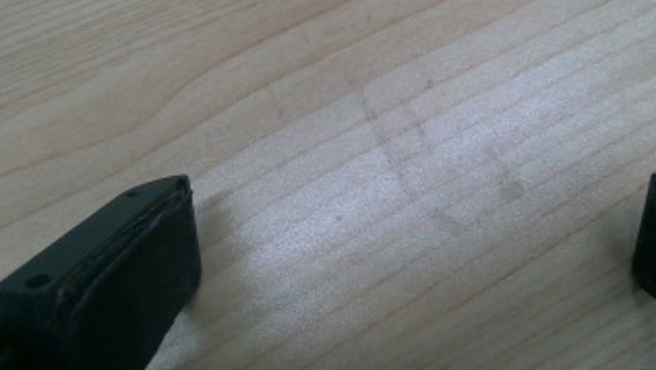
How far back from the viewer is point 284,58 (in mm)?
113

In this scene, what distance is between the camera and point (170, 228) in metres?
0.08

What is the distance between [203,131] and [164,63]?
0.02 meters

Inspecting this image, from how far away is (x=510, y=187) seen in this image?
100 mm

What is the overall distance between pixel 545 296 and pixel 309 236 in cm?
5.3

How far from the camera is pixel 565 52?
10.6 centimetres

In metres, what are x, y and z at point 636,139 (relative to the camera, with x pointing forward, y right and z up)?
(0.099, 0.073, 0.011)

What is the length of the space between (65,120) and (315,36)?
0.214ft

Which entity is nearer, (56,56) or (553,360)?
(553,360)

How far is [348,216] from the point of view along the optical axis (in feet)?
0.34

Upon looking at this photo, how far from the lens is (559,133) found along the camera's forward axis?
0.333ft

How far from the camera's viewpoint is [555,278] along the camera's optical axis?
95 mm

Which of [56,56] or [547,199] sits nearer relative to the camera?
[547,199]

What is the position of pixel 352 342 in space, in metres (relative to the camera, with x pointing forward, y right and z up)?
(0.098, 0.006, -0.034)

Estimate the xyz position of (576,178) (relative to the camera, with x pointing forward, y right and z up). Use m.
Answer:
(0.099, 0.057, 0.001)

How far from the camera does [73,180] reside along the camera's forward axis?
0.11m

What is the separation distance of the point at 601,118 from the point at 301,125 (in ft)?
0.24

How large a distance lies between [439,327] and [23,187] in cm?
10.2

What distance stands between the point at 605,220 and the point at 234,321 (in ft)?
0.28

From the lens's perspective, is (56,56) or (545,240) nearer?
(545,240)

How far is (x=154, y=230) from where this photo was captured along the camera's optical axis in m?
0.07
